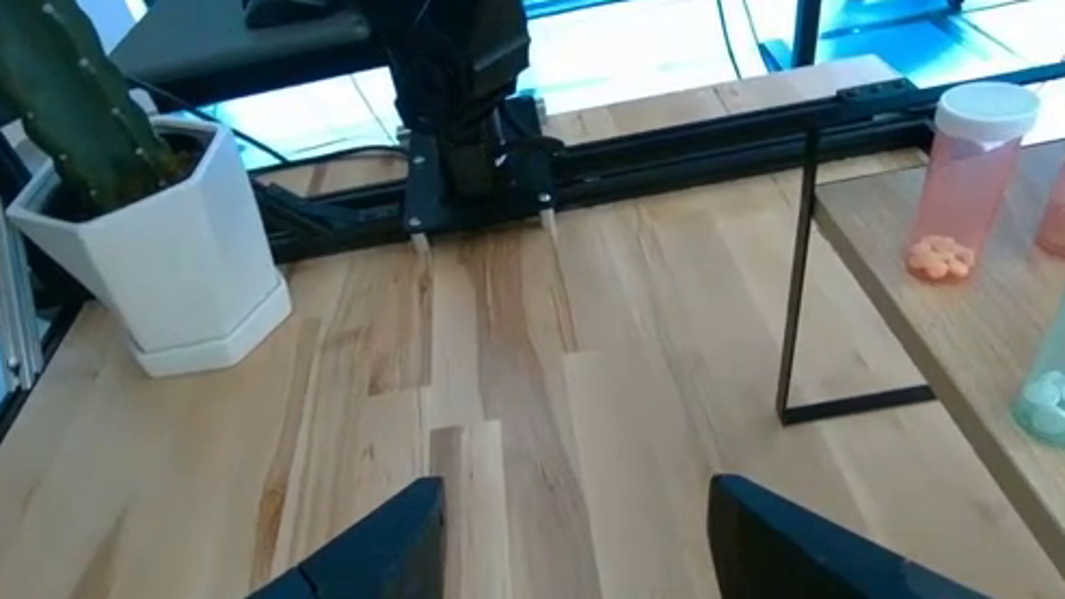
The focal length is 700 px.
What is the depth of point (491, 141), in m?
0.556
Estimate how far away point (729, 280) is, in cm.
49.2
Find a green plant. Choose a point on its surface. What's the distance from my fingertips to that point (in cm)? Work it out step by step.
Where the fingertips would meet: pixel (587, 501), depth ≈ 10.9 cm
Green plant: pixel (72, 102), depth ≈ 39.6 cm
Forward = object depth − fingertip depth = 39.6 − 10.9 = 28.7 cm
Right of the fingertips ≈ -26.7 cm
Down from the fingertips ≈ -17.9 cm
Straight-line distance = √(forward² + right² + down²) = √(28.7² + (-26.7)² + (-17.9)²) = 43.1 cm
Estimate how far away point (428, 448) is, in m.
0.427
